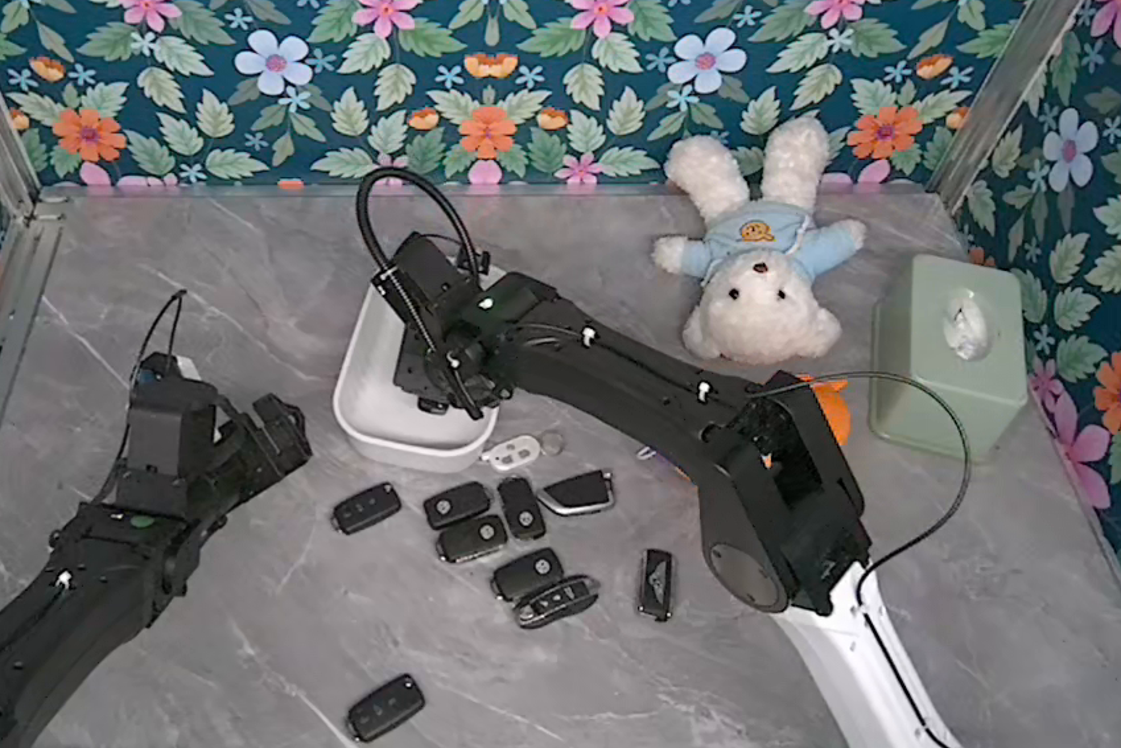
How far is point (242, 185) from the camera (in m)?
1.251
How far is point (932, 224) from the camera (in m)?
1.198
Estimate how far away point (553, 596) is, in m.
0.881
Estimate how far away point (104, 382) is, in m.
1.057
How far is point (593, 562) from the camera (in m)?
0.919
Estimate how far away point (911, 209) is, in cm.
123.1
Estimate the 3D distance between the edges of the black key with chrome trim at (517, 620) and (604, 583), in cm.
8.8
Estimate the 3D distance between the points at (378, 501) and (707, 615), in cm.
32.5
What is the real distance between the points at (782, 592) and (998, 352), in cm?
52.9
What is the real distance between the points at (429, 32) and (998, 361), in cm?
68.2
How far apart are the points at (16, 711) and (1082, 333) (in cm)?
105.0
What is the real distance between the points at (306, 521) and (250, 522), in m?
0.055
